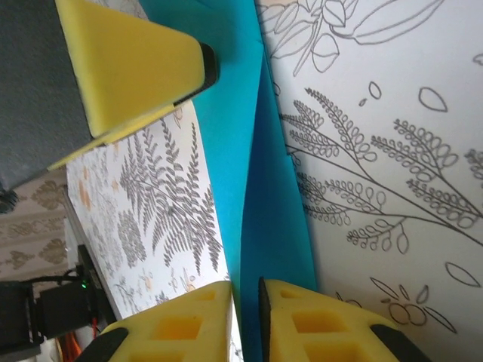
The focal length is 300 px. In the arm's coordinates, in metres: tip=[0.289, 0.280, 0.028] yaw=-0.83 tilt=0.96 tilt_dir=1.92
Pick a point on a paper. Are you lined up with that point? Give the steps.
Paper: at (264, 196)
Spot straight below the gripper: (247, 292)
Offset right in the image: about -0.003 m
Offset up in the image: about 0.030 m
Image right, in the arm's axes = (cos(yaw), sin(yaw)) = (cos(-0.83), sin(-0.83)) = (0.675, -0.738)
Image up, in the arm's axes = (-sin(yaw), cos(yaw)) = (0.738, 0.675)
Move = offset right * image right + offset up * image up = -0.003 * (0.675, -0.738) + 0.030 * (0.738, 0.675) = (0.020, 0.022) m
Goal = tip + move = (0.289, 0.280) + (0.020, 0.022) = (0.309, 0.302) m
Distance to move = sqrt(0.020^2 + 0.022^2) = 0.030 m
Lined up (within 0.02 m)? 0.030 >= 0.02, so no
